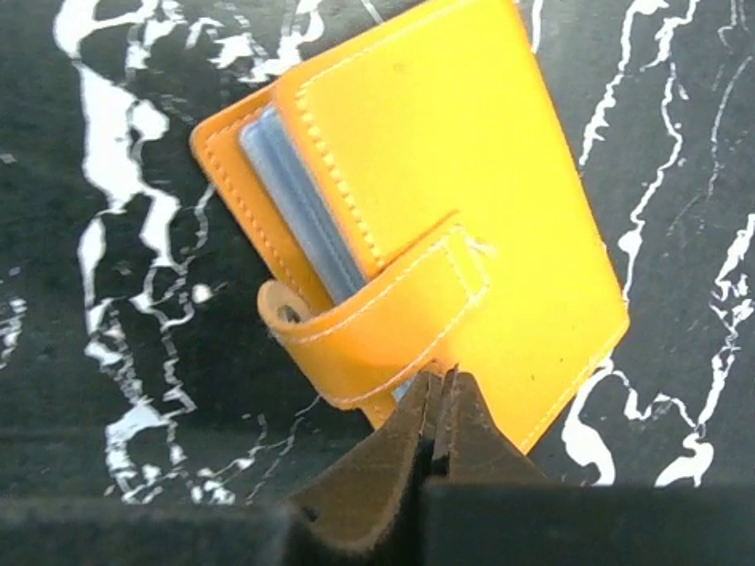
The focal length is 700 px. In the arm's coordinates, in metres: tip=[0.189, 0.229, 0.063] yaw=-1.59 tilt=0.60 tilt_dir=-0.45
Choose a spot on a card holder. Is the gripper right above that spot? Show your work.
Card holder: at (389, 163)
Where the gripper would land: (397, 312)
Offset right in the image ≈ -0.007 m
Offset up in the image ≈ 0.046 m
Image right, in the arm's axes = (cos(yaw), sin(yaw)) = (cos(-1.59), sin(-1.59)) = (-0.019, -1.000)
Image up, in the arm's axes = (-sin(yaw), cos(yaw)) = (1.000, -0.019)
Move = offset right × image right + offset up × image up = -0.007 × (-0.019, -1.000) + 0.046 × (1.000, -0.019) = (0.046, 0.006) m
Target = tip + move = (0.189, 0.229) + (0.046, 0.006) = (0.235, 0.235) m
Distance to move = √(0.046² + 0.006²) = 0.046 m
Lined up (within 0.02 m)? 0.046 ≥ 0.02, so no
